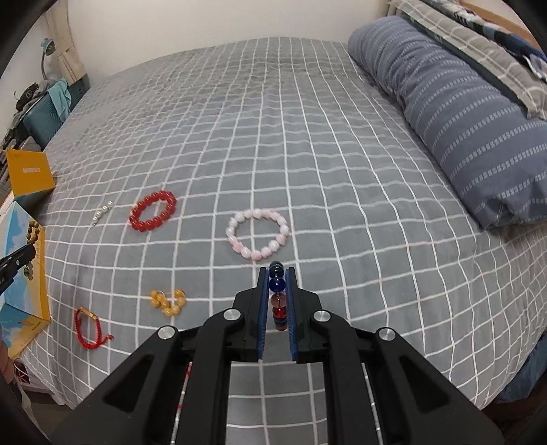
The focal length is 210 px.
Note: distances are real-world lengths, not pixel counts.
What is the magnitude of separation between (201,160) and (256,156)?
98 millimetres

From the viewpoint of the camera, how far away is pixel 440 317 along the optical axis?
0.607 feet

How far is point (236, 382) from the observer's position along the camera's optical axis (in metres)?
0.17

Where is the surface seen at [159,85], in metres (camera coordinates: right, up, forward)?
(-0.468, 0.538, 0.592)

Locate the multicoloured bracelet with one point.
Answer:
(276, 284)

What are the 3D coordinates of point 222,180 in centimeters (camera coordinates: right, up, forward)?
(-8.5, 6.4, 30.8)

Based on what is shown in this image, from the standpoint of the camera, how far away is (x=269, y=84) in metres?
0.53

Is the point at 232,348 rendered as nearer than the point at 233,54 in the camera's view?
Yes

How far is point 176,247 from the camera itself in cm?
24.6

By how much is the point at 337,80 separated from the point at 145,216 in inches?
26.11

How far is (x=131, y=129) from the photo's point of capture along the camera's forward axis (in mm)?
434

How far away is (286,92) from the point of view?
49.4cm

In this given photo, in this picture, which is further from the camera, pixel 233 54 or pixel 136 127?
pixel 233 54

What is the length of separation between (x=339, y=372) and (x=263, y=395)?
0.18m

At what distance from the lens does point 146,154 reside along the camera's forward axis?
0.36 metres

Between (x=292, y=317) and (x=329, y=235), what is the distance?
18.9cm

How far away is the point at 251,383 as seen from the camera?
0.17m

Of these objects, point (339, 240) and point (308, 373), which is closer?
point (308, 373)
